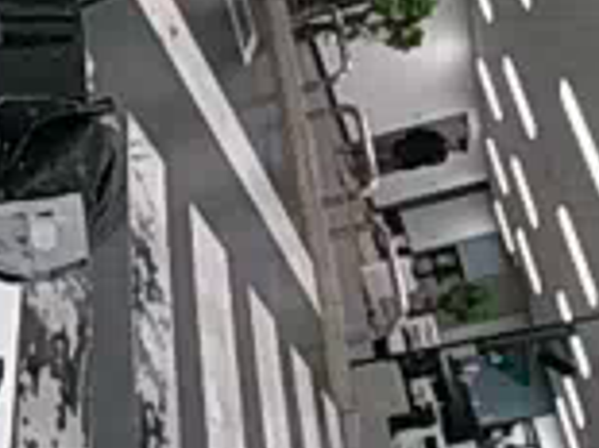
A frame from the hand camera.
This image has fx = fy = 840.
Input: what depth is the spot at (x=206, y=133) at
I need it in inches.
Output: 189.4
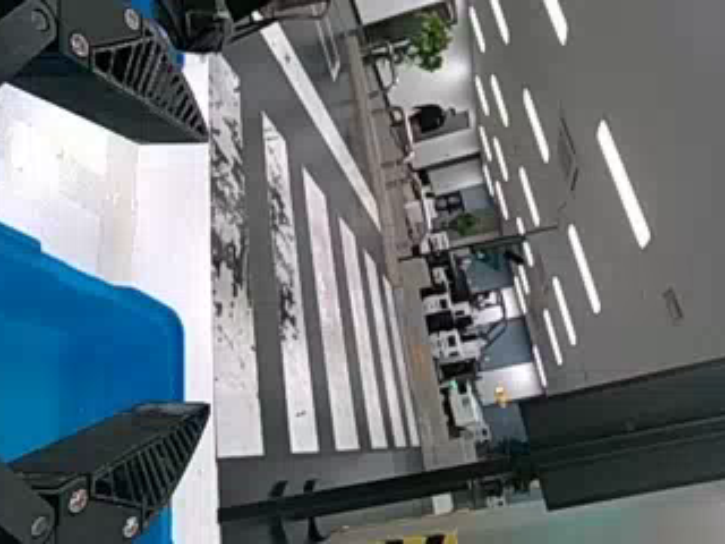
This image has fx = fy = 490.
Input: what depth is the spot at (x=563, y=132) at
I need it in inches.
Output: 241.8
